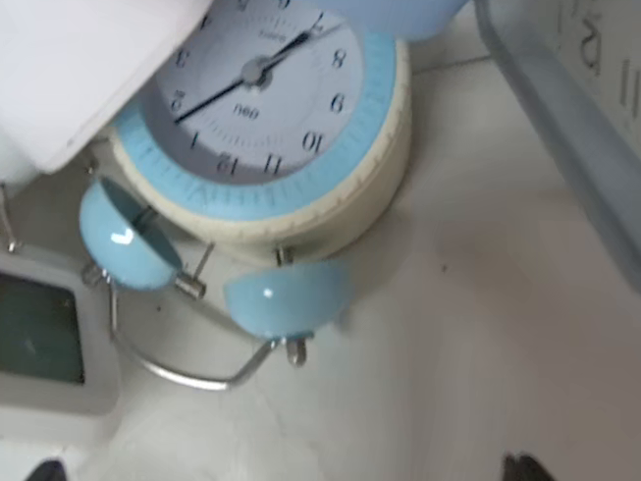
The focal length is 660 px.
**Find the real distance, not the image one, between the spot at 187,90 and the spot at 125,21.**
0.051 m

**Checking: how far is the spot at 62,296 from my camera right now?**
0.169 m

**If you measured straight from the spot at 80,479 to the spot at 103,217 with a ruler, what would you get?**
0.066 m

